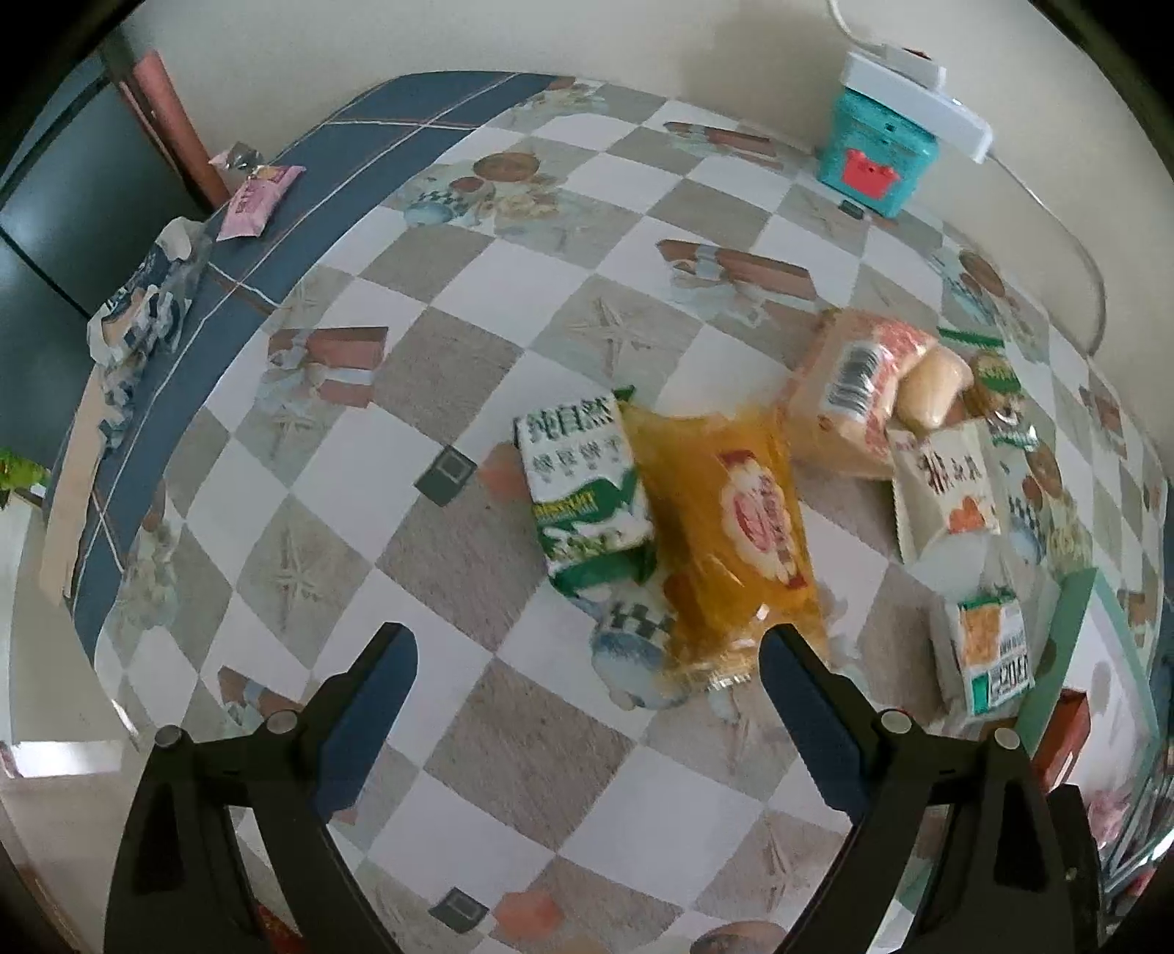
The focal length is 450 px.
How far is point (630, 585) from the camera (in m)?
0.18
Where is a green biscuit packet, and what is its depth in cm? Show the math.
Pixel: (593, 518)
Edges: (565, 403), (607, 581)
Apparent span = √((607 - 565)² + (581 - 403)²) = 183 px
Physical span ≈ 7.0 cm
Distance from the camera = focal length · physical span / apparent span = 450 · 7.0 / 183 = 17.2 cm
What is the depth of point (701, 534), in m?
0.14
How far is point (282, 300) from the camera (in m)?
0.23
